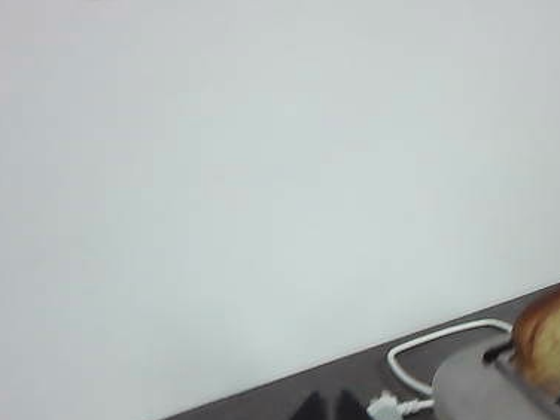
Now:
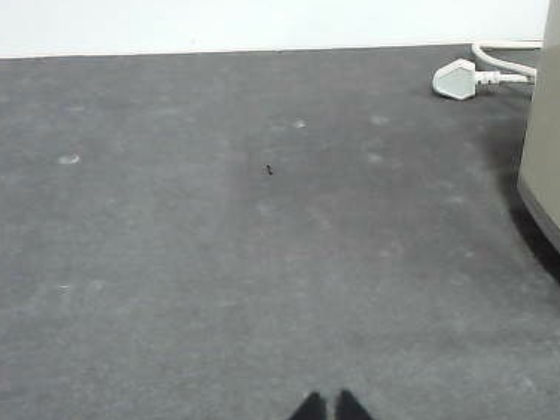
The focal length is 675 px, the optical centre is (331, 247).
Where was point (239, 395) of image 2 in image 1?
out of view
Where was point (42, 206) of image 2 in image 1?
out of view
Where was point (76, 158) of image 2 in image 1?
out of view
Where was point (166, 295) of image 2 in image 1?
out of view
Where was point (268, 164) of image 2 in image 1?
out of view
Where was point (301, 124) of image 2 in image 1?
out of view
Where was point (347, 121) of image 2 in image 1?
out of view
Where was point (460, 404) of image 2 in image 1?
out of view
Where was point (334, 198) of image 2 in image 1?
out of view
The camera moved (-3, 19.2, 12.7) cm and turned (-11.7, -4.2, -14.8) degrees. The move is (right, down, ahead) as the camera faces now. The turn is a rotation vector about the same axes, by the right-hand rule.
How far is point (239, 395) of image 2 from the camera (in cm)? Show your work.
Match in image 1: out of view, so can't triangulate
Estimated depth ≈ 29.3 cm
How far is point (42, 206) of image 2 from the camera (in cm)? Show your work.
Match in image 1: out of view, so can't triangulate
Estimated depth ≈ 43.3 cm
